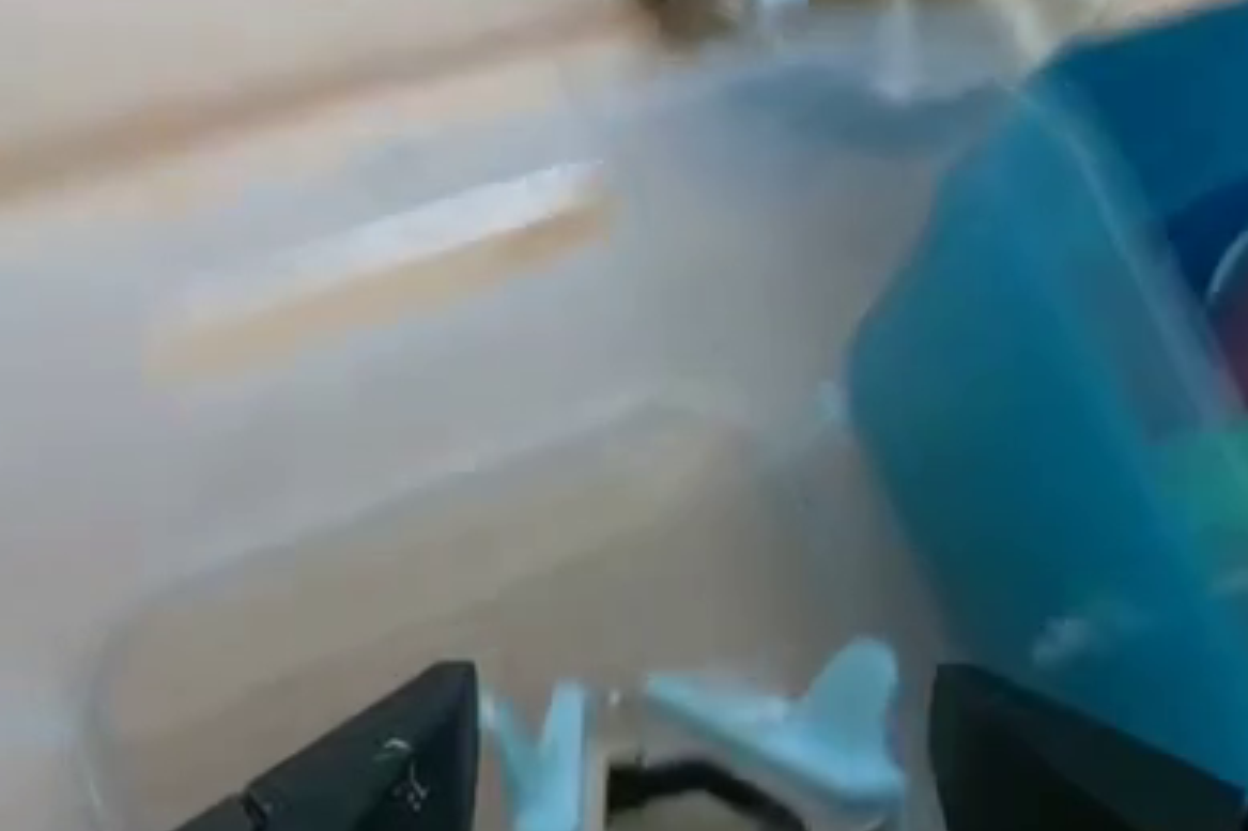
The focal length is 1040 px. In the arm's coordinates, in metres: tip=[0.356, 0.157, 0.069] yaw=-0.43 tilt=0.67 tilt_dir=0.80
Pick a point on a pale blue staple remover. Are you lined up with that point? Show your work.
Pale blue staple remover: at (845, 729)
Spot straight below the gripper: (650, 743)
Offset right in the image ≈ 0.022 m
Offset up in the image ≈ 0.001 m
Image right, in the arm's axes = (cos(yaw), sin(yaw)) = (cos(-0.43), sin(-0.43)) = (0.909, -0.417)
Image up, in the arm's axes = (-sin(yaw), cos(yaw)) = (0.417, 0.909)
Move = offset right × image right + offset up × image up = 0.022 × (0.909, -0.417) + 0.001 × (0.417, 0.909) = (0.020, -0.008) m
Goal = tip + move = (0.356, 0.157) + (0.020, -0.008) = (0.376, 0.149) m
Length of the move = √(0.020² + (-0.008)²) = 0.022 m
Lined up (within 0.02 m)? 0.022 ≥ 0.02, so no
